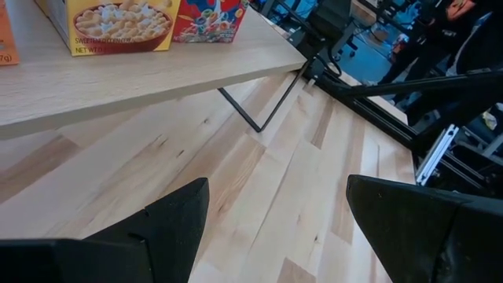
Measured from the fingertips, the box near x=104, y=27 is 15.4 centimetres away.
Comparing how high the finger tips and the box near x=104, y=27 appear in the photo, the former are lower.
